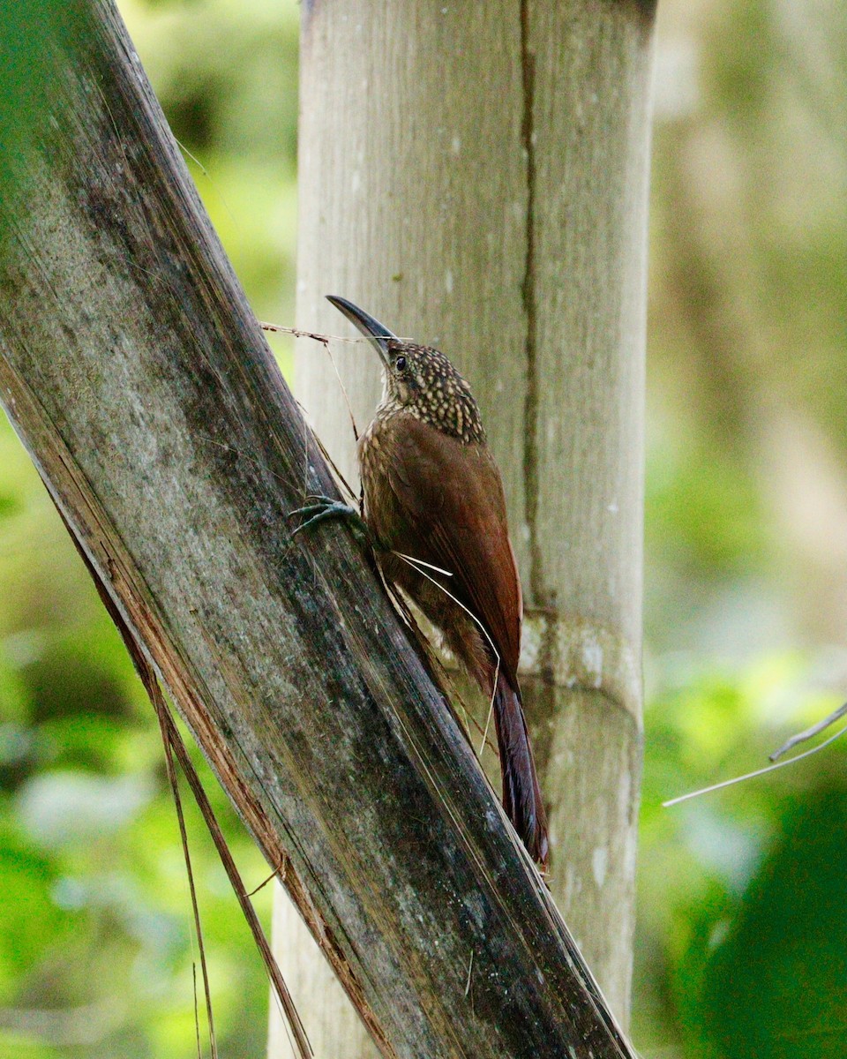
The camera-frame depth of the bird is 58.6 centimetres.
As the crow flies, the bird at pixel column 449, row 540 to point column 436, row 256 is 10.4 centimetres.
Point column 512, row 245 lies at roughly 55.4 centimetres from the camera.
